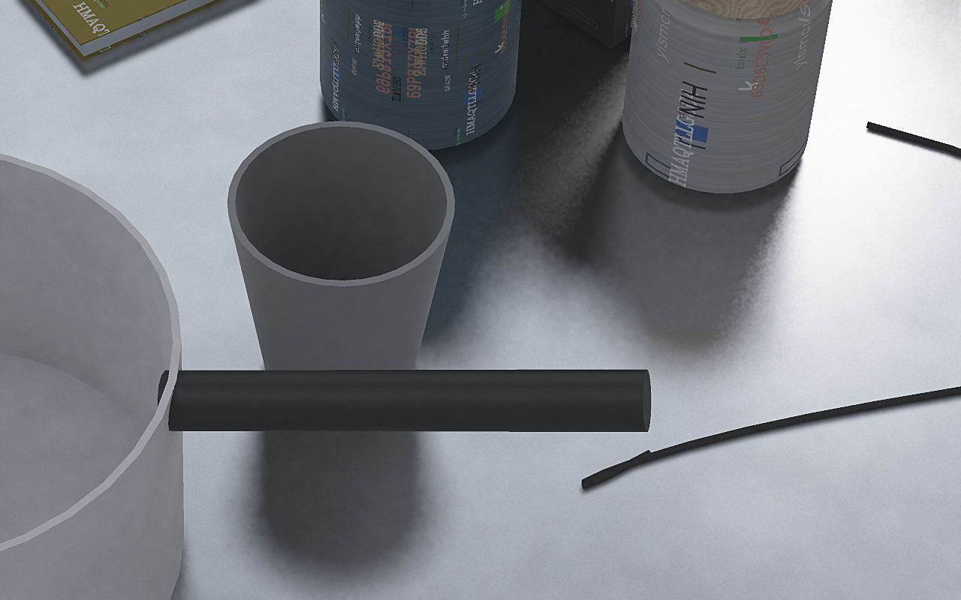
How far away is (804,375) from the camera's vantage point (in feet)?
3.919

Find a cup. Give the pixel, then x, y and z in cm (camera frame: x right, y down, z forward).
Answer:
(340, 232), at (-5.7, -2.7, 117.9)

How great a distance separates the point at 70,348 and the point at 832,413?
0.306 metres

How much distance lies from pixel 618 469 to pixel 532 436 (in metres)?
0.038

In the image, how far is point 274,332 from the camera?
1.134 metres

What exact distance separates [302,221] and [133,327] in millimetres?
93

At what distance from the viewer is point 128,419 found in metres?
1.159

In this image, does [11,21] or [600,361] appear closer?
[600,361]

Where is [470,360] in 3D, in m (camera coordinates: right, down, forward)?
(-0.004, 0.025, 1.192)

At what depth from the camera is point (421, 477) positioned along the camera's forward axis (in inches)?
45.32

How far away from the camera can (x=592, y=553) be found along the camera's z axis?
113.0cm

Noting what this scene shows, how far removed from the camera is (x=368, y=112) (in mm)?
1253

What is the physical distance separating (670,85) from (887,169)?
0.118 meters

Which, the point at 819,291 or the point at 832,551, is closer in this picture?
the point at 832,551

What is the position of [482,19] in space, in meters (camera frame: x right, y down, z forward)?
(0.001, -0.117, 1.216)

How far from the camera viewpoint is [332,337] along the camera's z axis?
1.119m

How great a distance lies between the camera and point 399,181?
1154 millimetres

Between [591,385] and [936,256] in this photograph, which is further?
[936,256]
